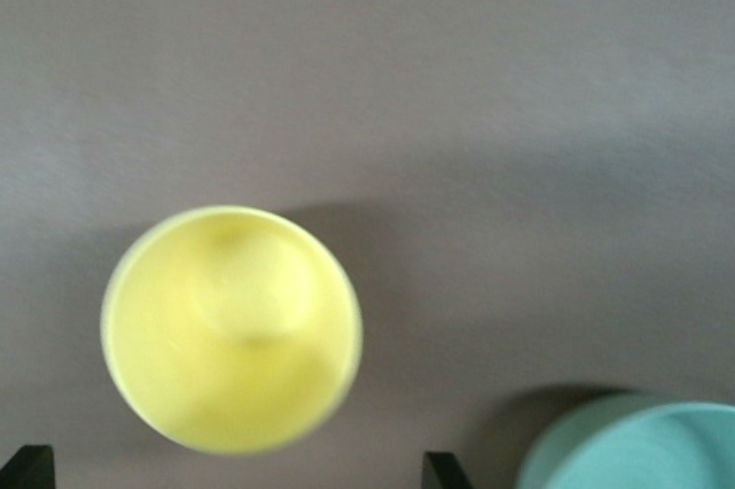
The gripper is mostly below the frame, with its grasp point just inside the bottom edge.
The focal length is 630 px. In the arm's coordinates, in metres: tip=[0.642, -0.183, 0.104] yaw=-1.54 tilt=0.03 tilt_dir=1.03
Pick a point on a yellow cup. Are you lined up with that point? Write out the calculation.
Yellow cup: pixel (232, 324)
Going straight down, the gripper lands at: (247, 448)
Gap right in the image ~ -0.012 m
Gap up in the image ~ 0.024 m
Image right, in the arm's axes = (cos(yaw), sin(yaw)) = (cos(-1.54), sin(-1.54)) = (0.031, -1.000)
Image up, in the arm's axes = (-sin(yaw), cos(yaw)) = (1.000, 0.031)
Move = gap right * image right + gap up * image up = -0.012 * (0.031, -1.000) + 0.024 * (1.000, 0.031) = (0.024, 0.013) m
Target = tip + move = (0.642, -0.183) + (0.024, 0.013) = (0.666, -0.170) m
Length of the move = sqrt(0.024**2 + 0.013**2) = 0.027 m
Lined up (within 0.02 m)? 0.027 >= 0.02, so no
